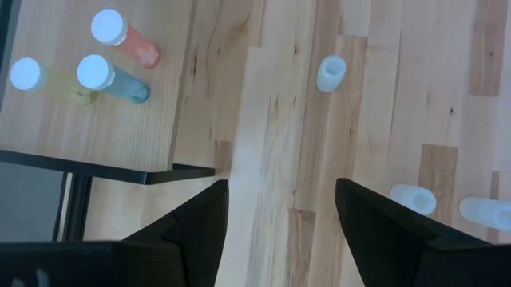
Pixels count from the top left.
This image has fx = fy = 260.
[request] Give the sideways, vertical and forward/back distances from the fingertips to the small white-capped bottle at 332,67.
(A) 3 inches to the left, 2 inches up, 9 inches forward (B) 3 inches to the right, 2 inches up, 9 inches forward (C) 3 inches to the left, 2 inches down, 9 inches forward (D) 3 inches to the right, 2 inches down, 9 inches forward
[reply] (B) 3 inches to the right, 2 inches up, 9 inches forward
[request] Give the sideways, vertical and forward/back distances from the fingertips to the orange-bodied bottle at 114,32.
(A) 5 inches to the right, 3 inches down, 5 inches forward (B) 5 inches to the left, 3 inches down, 5 inches forward (C) 5 inches to the right, 3 inches up, 5 inches forward (D) 5 inches to the left, 3 inches up, 5 inches forward
[reply] (D) 5 inches to the left, 3 inches up, 5 inches forward
[request] Give the sideways, vertical and forward/back distances from the fingertips to the pale blue bottle at 101,76.
(A) 5 inches to the left, 2 inches up, 4 inches forward (B) 5 inches to the right, 2 inches down, 4 inches forward (C) 5 inches to the right, 2 inches up, 4 inches forward (D) 5 inches to the left, 2 inches down, 4 inches forward
[reply] (A) 5 inches to the left, 2 inches up, 4 inches forward
